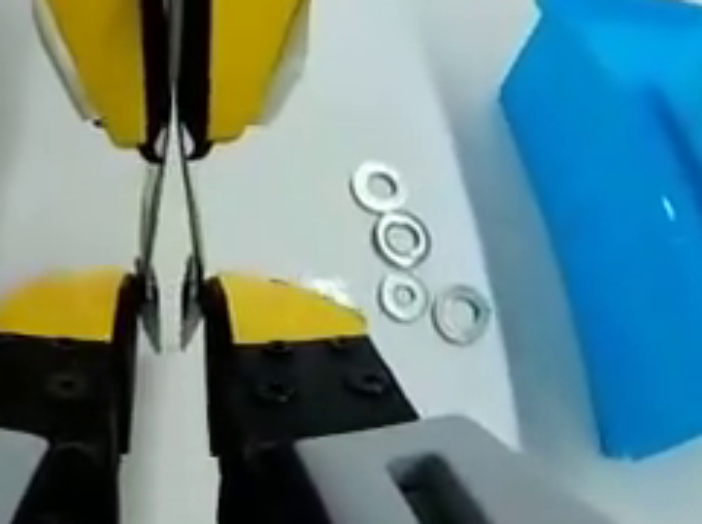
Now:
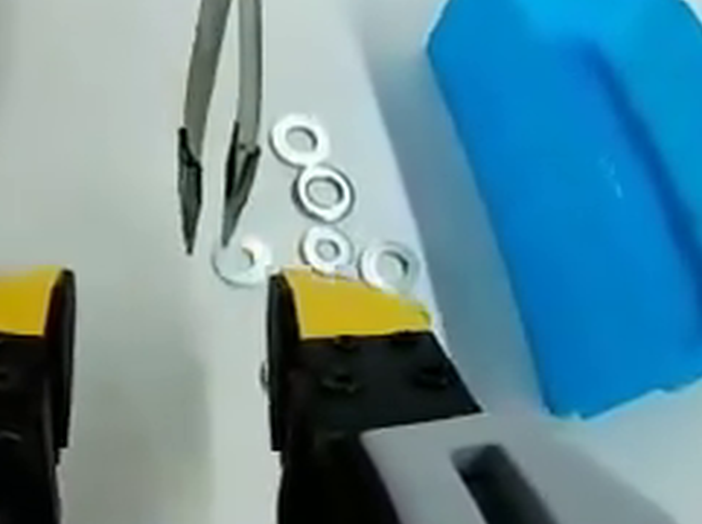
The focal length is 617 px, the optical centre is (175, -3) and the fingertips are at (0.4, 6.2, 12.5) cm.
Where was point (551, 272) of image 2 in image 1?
[614, 319]
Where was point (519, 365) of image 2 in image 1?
[580, 409]
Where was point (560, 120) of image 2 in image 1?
[632, 173]
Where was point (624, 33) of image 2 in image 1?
[687, 79]
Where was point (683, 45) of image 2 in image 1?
out of view
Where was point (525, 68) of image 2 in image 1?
[595, 115]
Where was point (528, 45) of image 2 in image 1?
[598, 91]
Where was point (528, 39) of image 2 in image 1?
[598, 85]
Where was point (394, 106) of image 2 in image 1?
[470, 153]
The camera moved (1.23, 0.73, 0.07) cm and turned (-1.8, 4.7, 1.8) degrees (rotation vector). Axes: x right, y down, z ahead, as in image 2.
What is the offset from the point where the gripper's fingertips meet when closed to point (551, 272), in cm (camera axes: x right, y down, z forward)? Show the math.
Same point in image 1: (614, 319)
Lens distortion: too large to triangulate
Estimated depth: about 13.9 cm
Right of the camera: about 10.7 cm
Down from the camera: about 7.8 cm
Offset = (right, down, depth) - fingertips = (10.7, 7.8, 13.9) - (0.4, 6.2, 12.5) = (10.3, 1.6, 1.4) cm
If I closed now, would that point be between the fingertips? no
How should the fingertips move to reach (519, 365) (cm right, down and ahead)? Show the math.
Same point in image 1: (580, 409)
Lens distortion: too large to triangulate
Estimated depth: about 13.4 cm
Right of the camera: about 10.0 cm
Down from the camera: about 10.6 cm
Offset = (right, down, depth) - fingertips = (10.0, 10.6, 13.4) - (0.4, 6.2, 12.5) = (9.6, 4.4, 0.9) cm
If I closed now, would that point be between the fingertips? no
